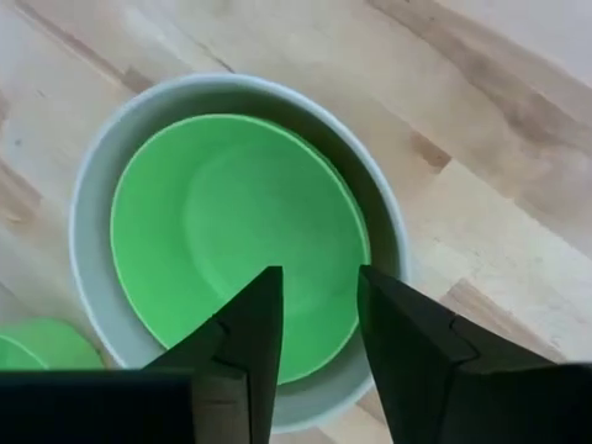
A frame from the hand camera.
How much farther from the camera is the spot at pixel [443, 233] than the spot at pixel [172, 119], in centimeters? Reply in plain English.
3.4 cm.
Distance from camera: which is greater, the spot at pixel [505, 234] or the spot at pixel [186, 96]? Reply in plain English.
the spot at pixel [505, 234]
What distance separates the spot at pixel [45, 299] from the camera, in centimeters? Reply in plain English.
The camera is 28.9 cm from the spot at pixel [45, 299].
